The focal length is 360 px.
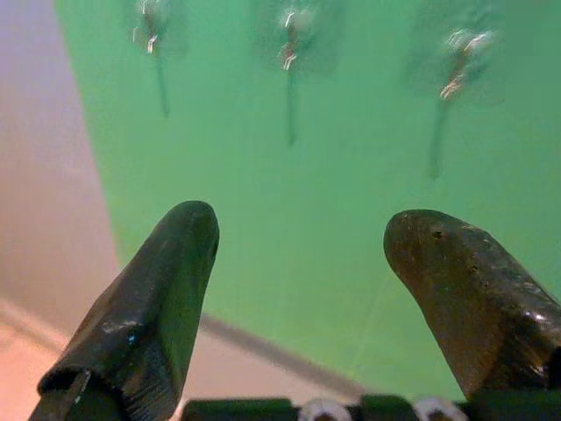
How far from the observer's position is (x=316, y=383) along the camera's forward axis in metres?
0.345

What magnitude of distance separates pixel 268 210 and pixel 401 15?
147 mm

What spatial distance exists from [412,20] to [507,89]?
5.6 centimetres

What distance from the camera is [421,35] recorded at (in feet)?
0.556

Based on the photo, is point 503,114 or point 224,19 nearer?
point 503,114

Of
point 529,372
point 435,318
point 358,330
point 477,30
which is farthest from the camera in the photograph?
point 358,330

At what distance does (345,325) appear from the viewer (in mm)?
284

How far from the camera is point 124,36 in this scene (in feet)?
0.767

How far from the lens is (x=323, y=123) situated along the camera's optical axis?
210 millimetres

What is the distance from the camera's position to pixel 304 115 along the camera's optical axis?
0.697 feet

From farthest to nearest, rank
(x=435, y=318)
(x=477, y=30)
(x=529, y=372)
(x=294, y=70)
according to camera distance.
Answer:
(x=294, y=70) > (x=477, y=30) > (x=435, y=318) > (x=529, y=372)

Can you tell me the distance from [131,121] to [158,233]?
219 mm

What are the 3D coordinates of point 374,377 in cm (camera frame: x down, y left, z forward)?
(15.0, -8.3, 30.2)

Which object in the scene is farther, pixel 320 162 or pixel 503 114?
pixel 320 162

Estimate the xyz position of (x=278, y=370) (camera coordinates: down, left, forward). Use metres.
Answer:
(0.173, 0.001, 0.363)

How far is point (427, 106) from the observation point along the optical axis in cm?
18.4

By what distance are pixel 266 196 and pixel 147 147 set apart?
0.103m

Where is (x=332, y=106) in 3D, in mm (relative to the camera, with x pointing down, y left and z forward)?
(-57, -31, 203)

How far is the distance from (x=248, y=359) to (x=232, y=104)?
0.901ft

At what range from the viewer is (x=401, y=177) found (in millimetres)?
207

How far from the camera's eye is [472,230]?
7.7cm

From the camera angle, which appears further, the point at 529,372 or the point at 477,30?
the point at 477,30

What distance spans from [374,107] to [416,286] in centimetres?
13.0
